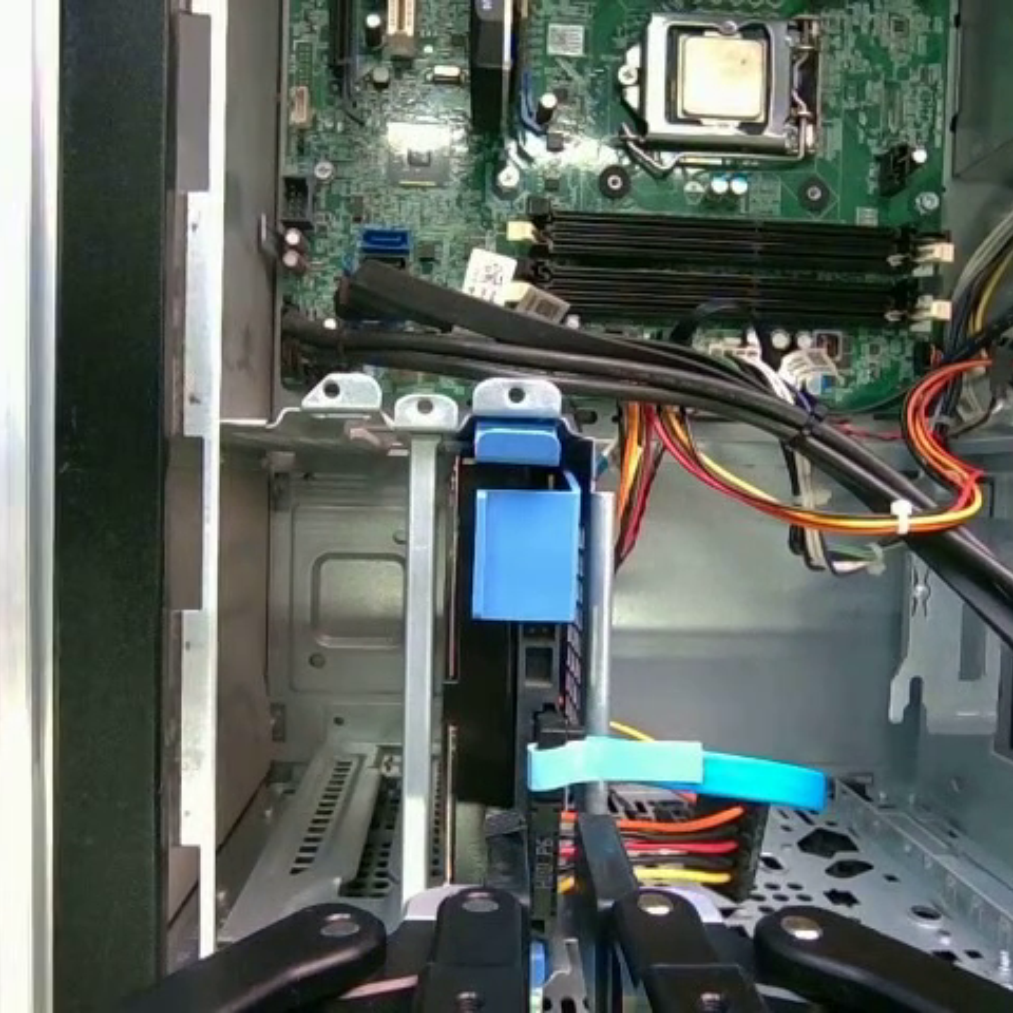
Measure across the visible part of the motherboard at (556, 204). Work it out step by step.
Actual size: about 24.5 cm
Endpoints: (281, 204), (942, 204)
Size in pixels = 942 - 281 = 661 px
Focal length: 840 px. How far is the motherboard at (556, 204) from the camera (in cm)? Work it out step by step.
Depth = focal length * actual size / size in pixels = 840 * 24.5 / 661 = 31.1 cm
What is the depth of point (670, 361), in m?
0.25
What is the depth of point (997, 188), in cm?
32.2
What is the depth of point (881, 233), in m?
0.30
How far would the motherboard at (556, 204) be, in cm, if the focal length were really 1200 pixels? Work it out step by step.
Depth = focal length * actual size / size in pixels = 1200 * 24.5 / 661 = 44.5 cm
